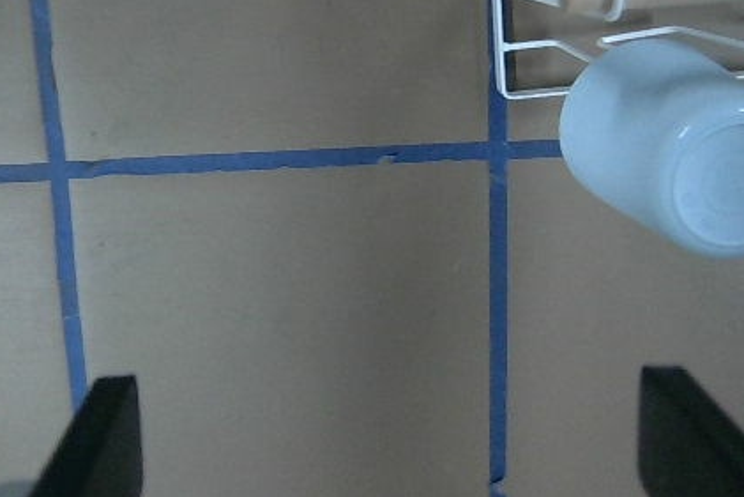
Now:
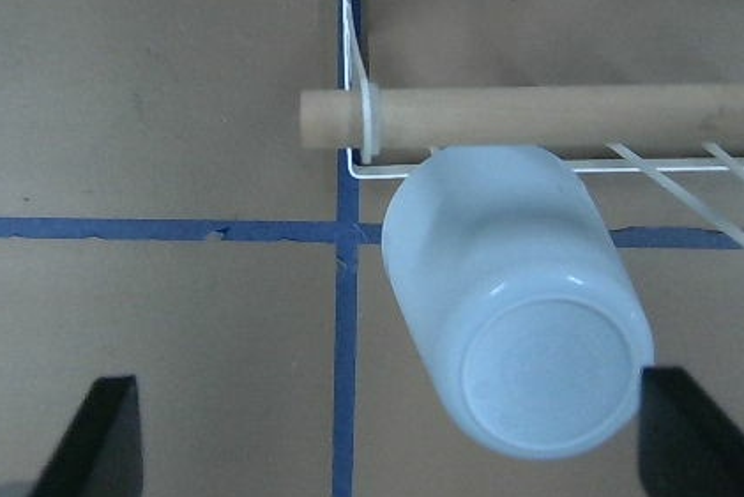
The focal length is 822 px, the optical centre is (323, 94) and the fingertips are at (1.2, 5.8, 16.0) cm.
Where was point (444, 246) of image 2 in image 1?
[638, 106]
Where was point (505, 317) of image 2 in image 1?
[703, 142]
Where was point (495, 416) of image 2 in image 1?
[698, 220]
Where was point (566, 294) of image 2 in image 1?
out of view
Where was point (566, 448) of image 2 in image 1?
out of view
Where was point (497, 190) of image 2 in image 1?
[669, 65]
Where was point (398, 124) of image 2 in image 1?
out of view
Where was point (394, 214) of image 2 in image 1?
[574, 102]
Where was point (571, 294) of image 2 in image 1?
out of view
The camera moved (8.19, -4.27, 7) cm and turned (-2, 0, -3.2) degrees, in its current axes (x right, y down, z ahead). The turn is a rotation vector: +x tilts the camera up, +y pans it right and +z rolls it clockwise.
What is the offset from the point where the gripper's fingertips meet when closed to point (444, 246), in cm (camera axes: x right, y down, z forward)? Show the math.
Match in image 1: (638, 106)
Lens distortion: small
Corrected for the turn = (638, 106) rotated by (2, 0, 3.2) degrees = (638, 95)
Disparity in x = 638 - 444 = 194 px
Pixels from centre = 638 - 323 = 315 px
Depth = (focal length × move right - pixels from centre × move ahead) / disparity = (822 × 8.19 - 315 × 7) / 194 = (6732.18 - 2205) / 194 = 4527.18 / 194 = 23.3 cm
Right of the camera = (x - centre x) × depth / focal length = (444 - 323) × 23.3 / 822 = 3.4 cm
Down from the camera = (y - centre y) × depth / focal length = (246 - 94) × 23.3 / 822 = 4.3 cm
Offset = (right, down, depth) - fingertips = (3.4, 4.3, 23.3) - (1.2, 5.8, 16.0) = (2.2, -1.5, 7.3) cm
Between the fingers? no
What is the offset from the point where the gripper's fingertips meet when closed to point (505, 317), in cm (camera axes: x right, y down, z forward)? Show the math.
Match in image 1: (703, 142)
Lens distortion: small
Corrected for the turn = (703, 142) rotated by (2, 0, 3.2) degrees = (700, 134)
Disparity in x = 700 - 505 = 195 px
Pixels from centre = 700 - 323 = 377 px
Depth = (focal length × move right - pixels from centre × move ahead) / disparity = (822 × 8.19 - 377 × 7) / 195 = (6732.18 - 2639) / 195 = 4093.18 / 195 = 21.0 cm
Right of the camera = (x - centre x) × depth / focal length = (505 - 323) × 21.0 / 822 = 4.6 cm
Down from the camera = (y - centre y) × depth / focal length = (317 - 94) × 21.0 / 822 = 5.7 cm
Offset = (right, down, depth) - fingertips = (4.6, 5.7, 21.0) - (1.2, 5.8, 16.0) = (3.4, -0.1, 5.0) cm
Between the fingers? no
